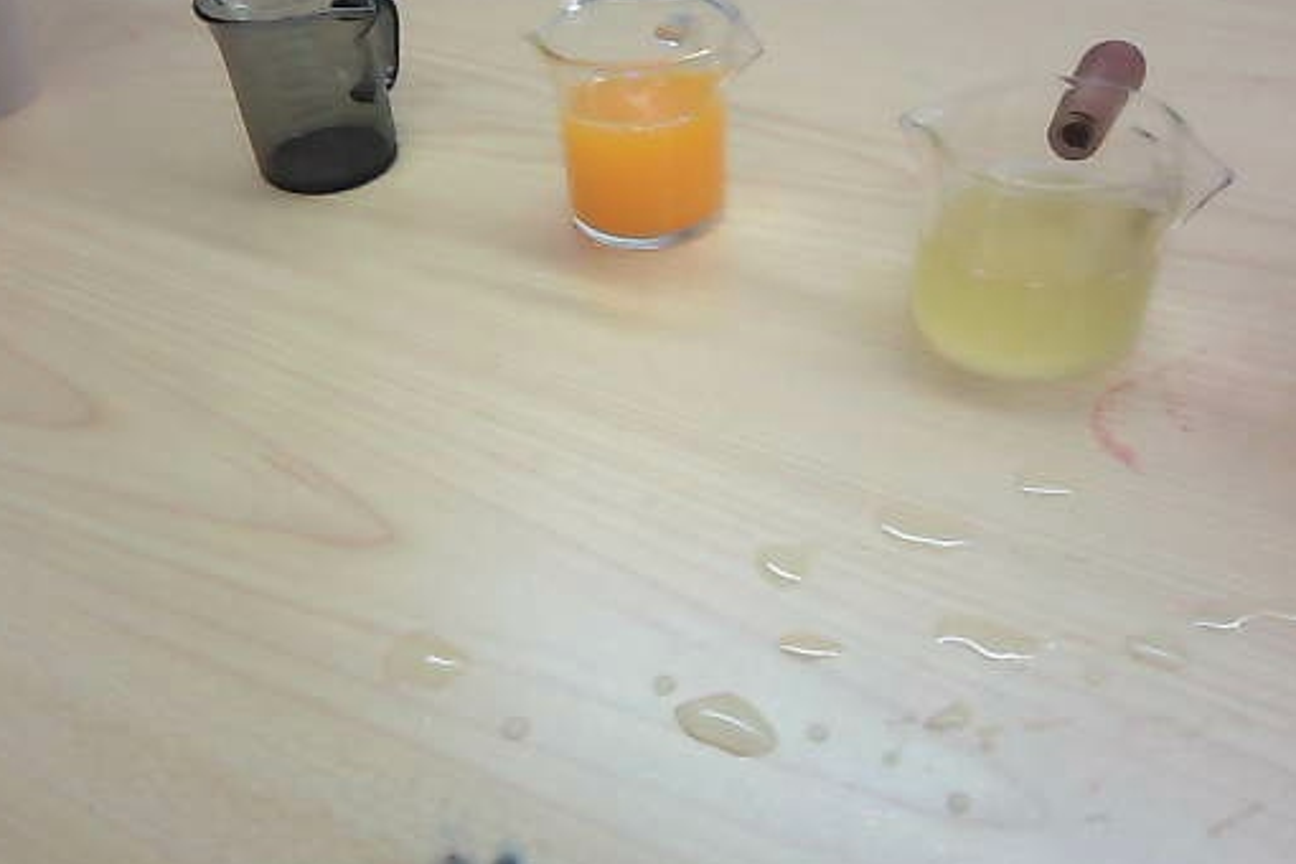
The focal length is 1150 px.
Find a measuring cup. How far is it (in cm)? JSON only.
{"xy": [1038, 255], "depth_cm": 27.6}
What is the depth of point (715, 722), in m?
0.227
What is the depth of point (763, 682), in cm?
23.3
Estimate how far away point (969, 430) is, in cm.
28.4
